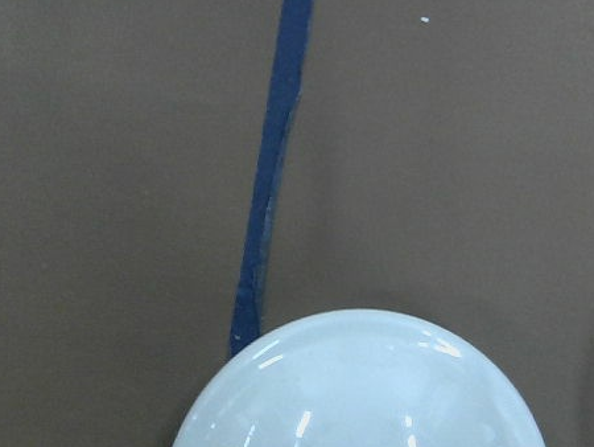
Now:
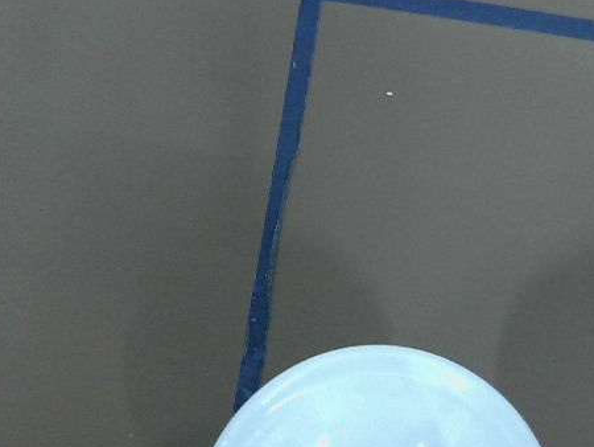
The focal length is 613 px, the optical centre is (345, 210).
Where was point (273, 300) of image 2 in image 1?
[265, 307]
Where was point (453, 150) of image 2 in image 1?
[513, 97]
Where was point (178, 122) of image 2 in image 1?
[130, 56]
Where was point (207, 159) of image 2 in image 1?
[171, 108]
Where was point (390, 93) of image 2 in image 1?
[424, 18]
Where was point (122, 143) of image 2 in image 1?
[49, 85]
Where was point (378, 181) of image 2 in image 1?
[410, 140]
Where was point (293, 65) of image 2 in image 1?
out of view
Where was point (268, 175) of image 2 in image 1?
[257, 130]
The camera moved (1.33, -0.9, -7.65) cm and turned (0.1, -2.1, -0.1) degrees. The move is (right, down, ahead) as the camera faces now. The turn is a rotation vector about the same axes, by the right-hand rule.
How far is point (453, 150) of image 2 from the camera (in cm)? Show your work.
Match in image 1: (513, 97)
Lens distortion: small
Corrected for the turn = (513, 97) rotated by (-0.1, 2.1, 0.1) degrees = (538, 97)
Parallax in x = 538 - 453 = 85 px
Pixels from centre = 538 - 345 = 193 px
Depth = (focal length * move right - pixels from centre * move ahead) / parallax = (613 * 1.33 - 193 * (-7.65)) / 85 = (815.29 - (-1476.45)) / 85 = 2291.74 / 85 = 27.0 cm
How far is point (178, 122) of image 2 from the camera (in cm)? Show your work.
Match in image 1: (130, 56)
Lens distortion: small
Corrected for the turn = (130, 56) rotated by (-0.1, 2.1, 0.1) degrees = (155, 59)
Parallax in y = 59 - 122 = -63 px
Pixels from centre = 59 - 210 = -151 px
Depth = (focal length * move down - pixels from centre * move ahead) / parallax = (613 * (-0.9) - (-151) * (-7.65)) / (-63) = (-551.7 - 1155.15) / (-63) = -1706.85 / (-63) = 27.1 cm
